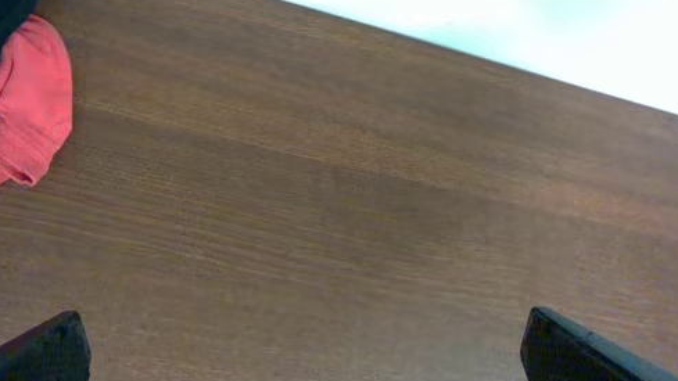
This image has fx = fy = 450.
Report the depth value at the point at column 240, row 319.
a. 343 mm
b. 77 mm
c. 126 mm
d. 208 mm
a
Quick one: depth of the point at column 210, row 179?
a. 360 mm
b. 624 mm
a
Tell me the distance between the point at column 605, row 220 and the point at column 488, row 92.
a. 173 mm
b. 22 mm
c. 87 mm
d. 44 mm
a
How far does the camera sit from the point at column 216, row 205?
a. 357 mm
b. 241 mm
a
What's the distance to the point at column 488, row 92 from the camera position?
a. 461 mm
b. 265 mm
a
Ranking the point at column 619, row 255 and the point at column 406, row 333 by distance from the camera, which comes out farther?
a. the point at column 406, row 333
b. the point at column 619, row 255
b
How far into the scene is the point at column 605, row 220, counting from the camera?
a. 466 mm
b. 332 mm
a
